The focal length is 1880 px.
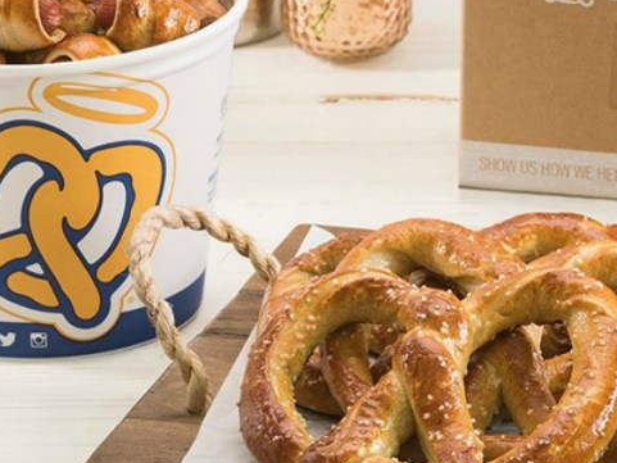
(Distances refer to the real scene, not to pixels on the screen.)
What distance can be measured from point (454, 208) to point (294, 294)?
0.42m

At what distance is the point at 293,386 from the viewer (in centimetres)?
107

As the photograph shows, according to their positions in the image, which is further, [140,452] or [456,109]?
[456,109]

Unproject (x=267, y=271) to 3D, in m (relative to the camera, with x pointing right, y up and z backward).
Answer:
(-0.03, -0.03, -1.23)

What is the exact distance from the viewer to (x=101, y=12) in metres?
1.19

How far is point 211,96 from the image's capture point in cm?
123

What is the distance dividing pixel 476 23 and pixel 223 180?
256 millimetres

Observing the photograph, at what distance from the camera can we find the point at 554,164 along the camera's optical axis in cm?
151

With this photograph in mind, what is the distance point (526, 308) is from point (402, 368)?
0.09 m

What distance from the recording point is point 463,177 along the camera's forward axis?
1.54 m

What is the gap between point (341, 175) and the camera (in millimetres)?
1577

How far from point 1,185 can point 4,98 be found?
2.3 inches

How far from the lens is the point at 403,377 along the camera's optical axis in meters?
1.01

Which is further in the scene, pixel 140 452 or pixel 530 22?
pixel 530 22

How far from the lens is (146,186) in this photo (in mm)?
1208

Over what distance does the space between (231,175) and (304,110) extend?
160mm

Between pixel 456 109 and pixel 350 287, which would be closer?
pixel 350 287

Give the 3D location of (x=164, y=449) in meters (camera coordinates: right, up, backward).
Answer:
(-0.08, -0.12, -1.07)

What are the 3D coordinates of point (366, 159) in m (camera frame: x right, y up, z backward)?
(0.05, 0.06, -1.61)

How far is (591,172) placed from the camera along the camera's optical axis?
1507mm

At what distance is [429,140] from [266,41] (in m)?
0.31
